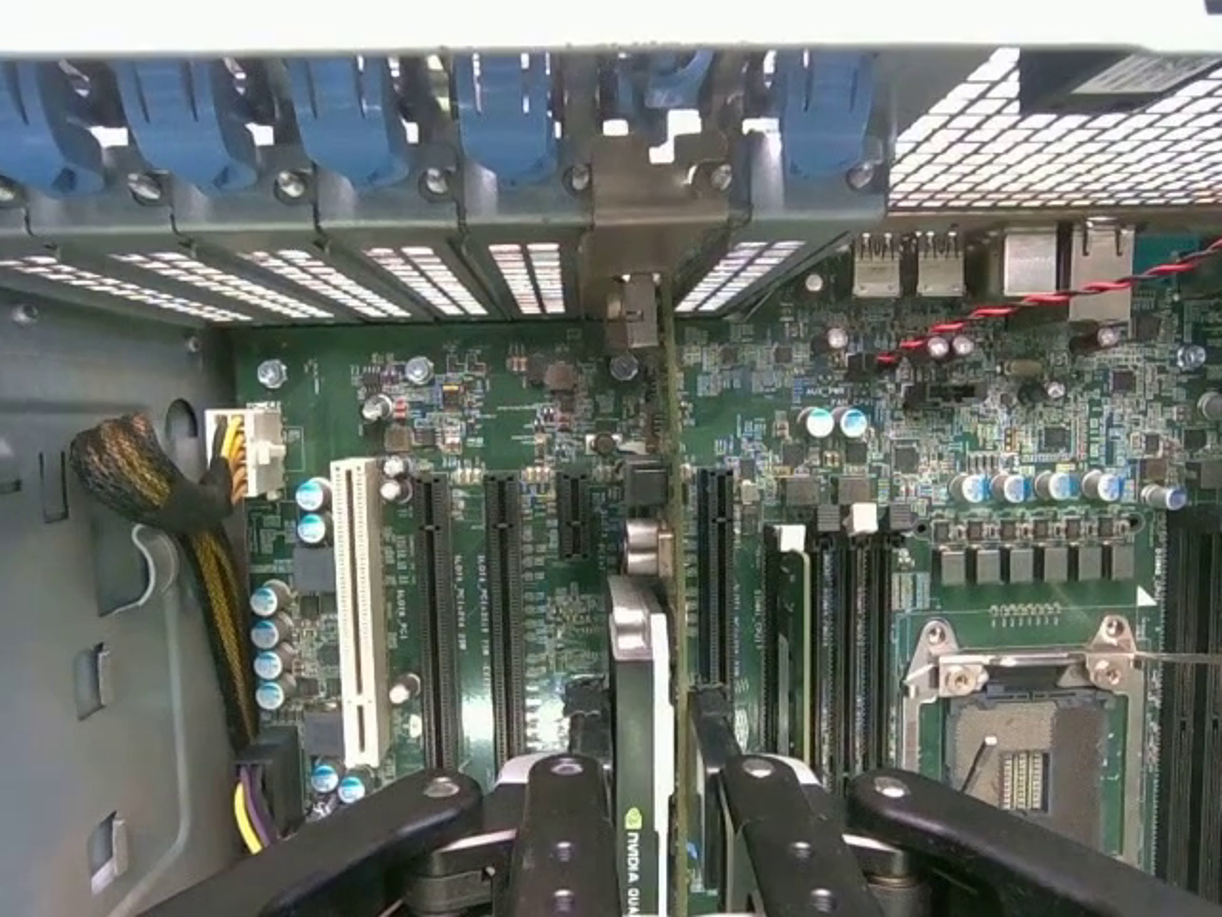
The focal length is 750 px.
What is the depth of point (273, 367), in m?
0.213
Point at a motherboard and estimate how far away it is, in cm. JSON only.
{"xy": [913, 549], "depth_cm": 22.4}
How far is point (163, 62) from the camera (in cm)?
8.8
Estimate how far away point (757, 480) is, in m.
0.221
